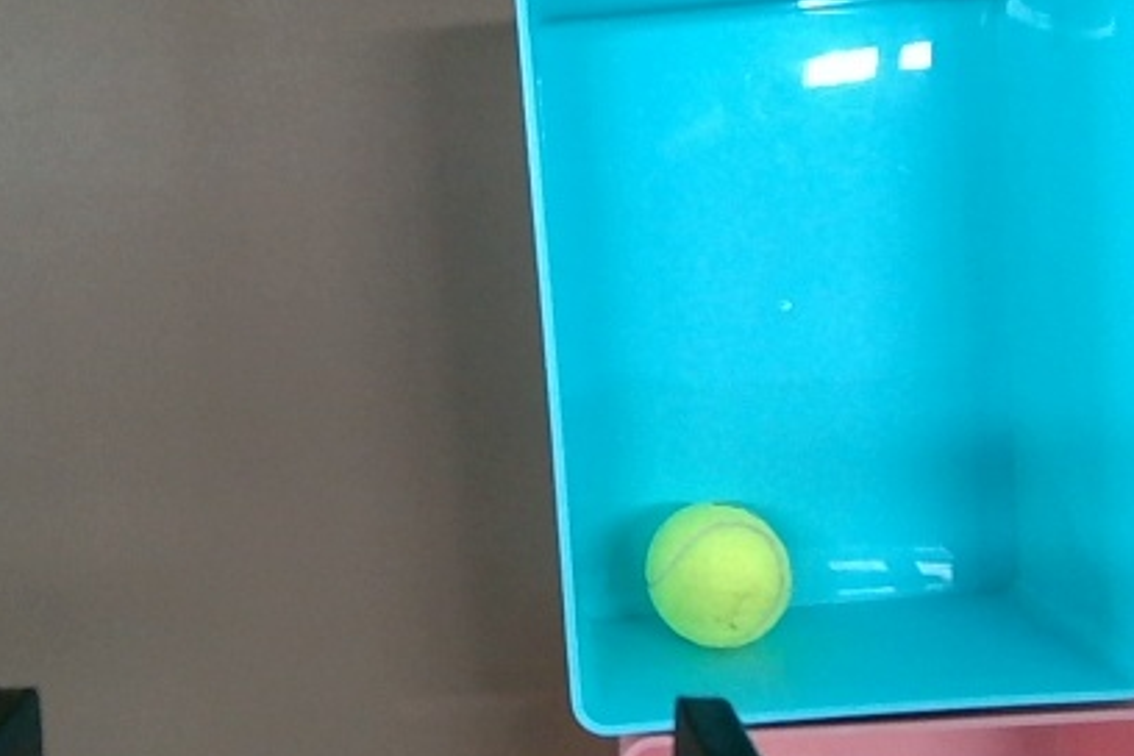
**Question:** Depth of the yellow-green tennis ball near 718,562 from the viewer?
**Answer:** Somewhere near 19.0 inches.

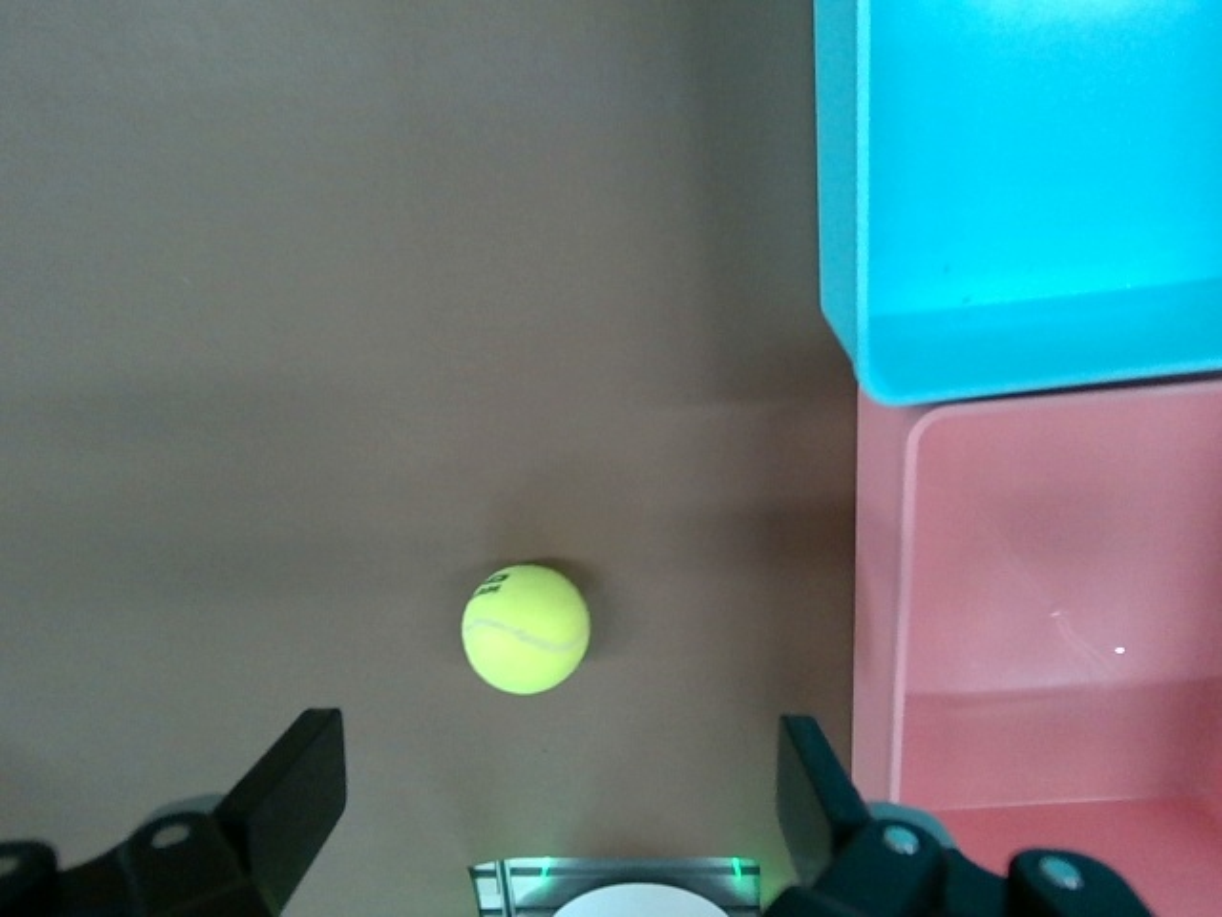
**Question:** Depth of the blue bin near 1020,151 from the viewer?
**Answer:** Somewhere near 13.0 inches.

